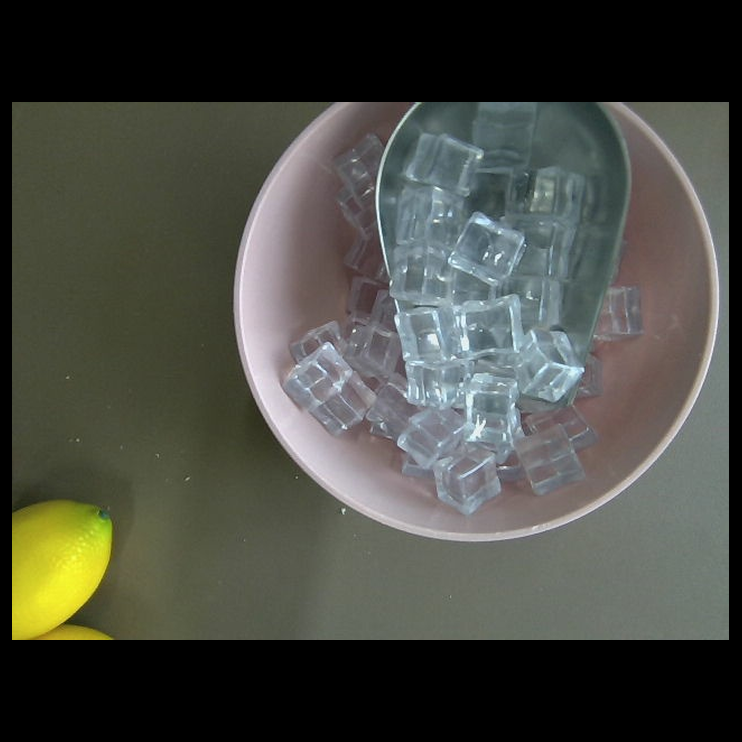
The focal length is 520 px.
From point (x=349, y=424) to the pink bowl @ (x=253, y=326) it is 6.8 cm.
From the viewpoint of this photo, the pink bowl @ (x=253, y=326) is 22.9 cm away.
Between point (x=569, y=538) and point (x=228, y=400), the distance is 22.6 cm.
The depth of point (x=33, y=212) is 32.1 cm.
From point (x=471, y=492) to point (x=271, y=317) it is 12.4 cm.
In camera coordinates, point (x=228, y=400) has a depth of 32.2 cm.
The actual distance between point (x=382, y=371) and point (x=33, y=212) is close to 24.6 cm.
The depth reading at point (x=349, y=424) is 25.7 cm.
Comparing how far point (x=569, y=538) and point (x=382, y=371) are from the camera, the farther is point (x=569, y=538).
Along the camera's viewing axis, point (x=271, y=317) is 24.6 cm out.
